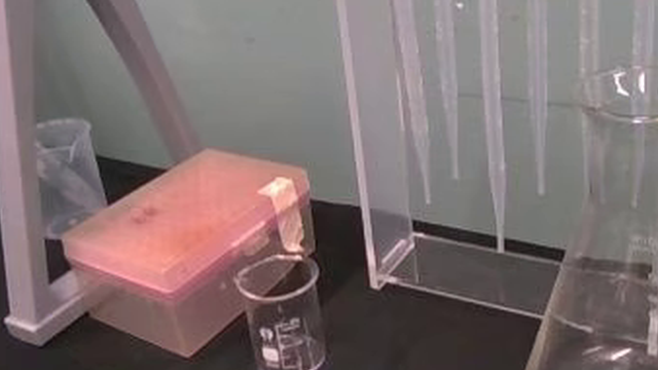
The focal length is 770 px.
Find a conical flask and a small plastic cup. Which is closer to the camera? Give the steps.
Conical flask: at (629, 335), depth ≈ 30.7 cm
Small plastic cup: at (275, 287), depth ≈ 37.8 cm
Compare the depths: 30.7 < 37.8
Closer to the camera: conical flask
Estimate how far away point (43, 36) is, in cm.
104.6
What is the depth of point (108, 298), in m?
0.41
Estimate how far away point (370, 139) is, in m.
0.40
